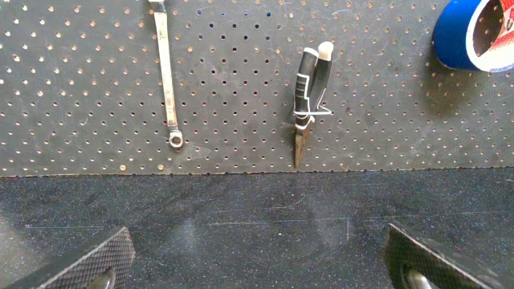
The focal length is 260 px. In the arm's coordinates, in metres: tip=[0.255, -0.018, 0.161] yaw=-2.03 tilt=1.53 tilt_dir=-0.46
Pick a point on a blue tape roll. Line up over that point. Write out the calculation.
Blue tape roll: pixel (468, 34)
Going straight down, the gripper lands: below the image
Gap right in the image ≈ 0.214 m
Gap up in the image ≈ 0.246 m
Image right, in the arm's axes = (cos(yaw), sin(yaw)) = (cos(-2.03), sin(-2.03)) = (-0.443, -0.896)
Image up, in the arm's axes = (-sin(yaw), cos(yaw)) = (0.896, -0.443)
Move = gap right · image right + gap up · image up = 0.214 · (-0.443, -0.896) + 0.246 · (0.896, -0.443) = (0.126, -0.301) m
Goal = tip + move = (0.255, -0.018) + (0.126, -0.301) = (0.381, -0.319) m
Length of the move = √(0.126² + (-0.301)²) = 0.326 m
Already lined up (within 0.02 m)? 0.326 ≥ 0.02, so no
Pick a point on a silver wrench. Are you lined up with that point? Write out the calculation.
Silver wrench: pixel (167, 76)
Going straight down, the gripper lands: below the image
Gap right in the image ≈ -0.117 m
Gap up in the image ≈ 0.238 m
Image right, in the arm's axes = (cos(yaw), sin(yaw)) = (cos(-2.03), sin(-2.03)) = (-0.443, -0.896)
Image up, in the arm's axes = (-sin(yaw), cos(yaw)) = (0.896, -0.443)
Move = gap right · image right + gap up · image up = -0.117 · (-0.443, -0.896) + 0.238 · (0.896, -0.443) = (0.265, -0.001) m
Goal = tip + move = (0.255, -0.018) + (0.265, -0.001) = (0.520, -0.019) m
Length of the move = √(0.265² + (-0.001)²) = 0.265 m
Lined up (within 0.02 m)? 0.265 ≥ 0.02, so no
